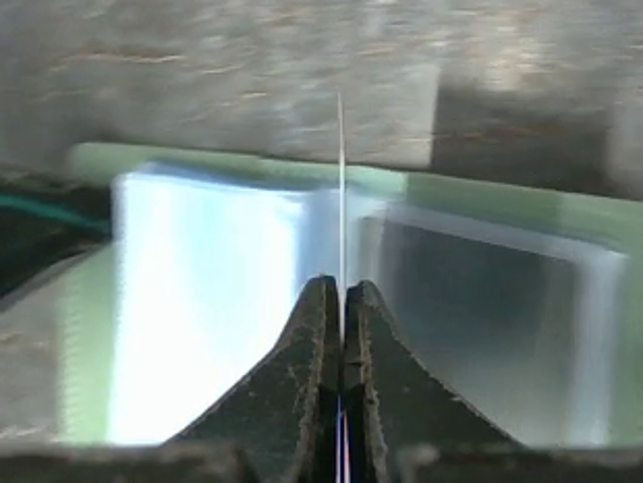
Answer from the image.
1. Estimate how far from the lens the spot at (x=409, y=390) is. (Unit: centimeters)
9.5 centimeters
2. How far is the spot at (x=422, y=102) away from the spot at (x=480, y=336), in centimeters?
5.5 centimeters
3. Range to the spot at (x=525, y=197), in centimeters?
17.6 centimeters
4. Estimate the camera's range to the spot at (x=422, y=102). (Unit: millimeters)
182 millimeters
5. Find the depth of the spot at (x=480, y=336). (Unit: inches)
7.3 inches
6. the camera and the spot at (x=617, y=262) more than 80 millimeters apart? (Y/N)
Y
